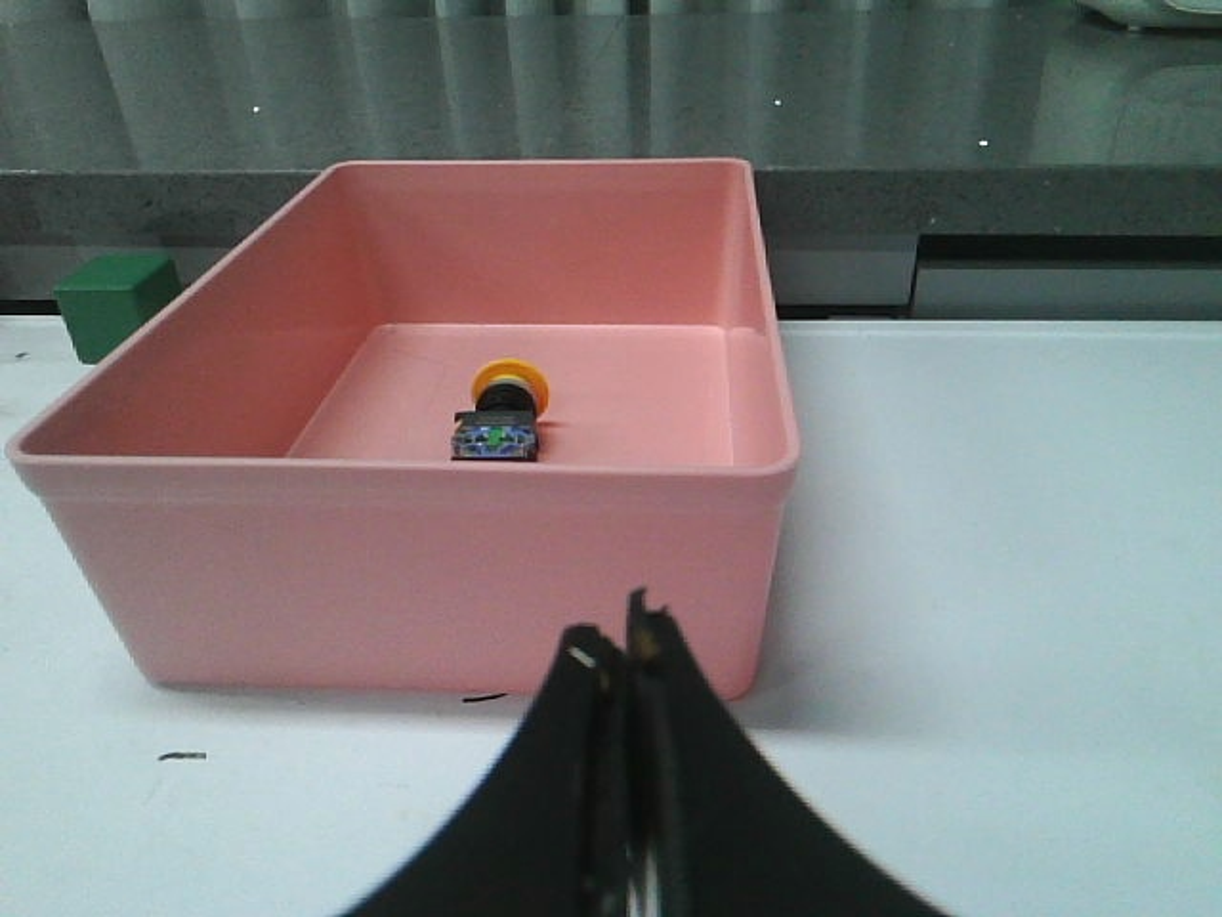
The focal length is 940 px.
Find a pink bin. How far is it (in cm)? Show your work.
Position in the image: (422, 553)
Edges: (45, 414), (797, 430)
Size in pixels = √((797 − 45)² + (430 − 414)²) = 752 px
Physical size ≈ 23.7 cm
Depth = focal length × physical size / size in pixels = 940 × 23.7 / 752 = 29.6 cm
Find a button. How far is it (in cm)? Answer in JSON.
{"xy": [501, 415], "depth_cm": 42.8}
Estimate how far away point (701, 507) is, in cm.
26.9
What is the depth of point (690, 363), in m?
0.533
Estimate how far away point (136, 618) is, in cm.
31.6
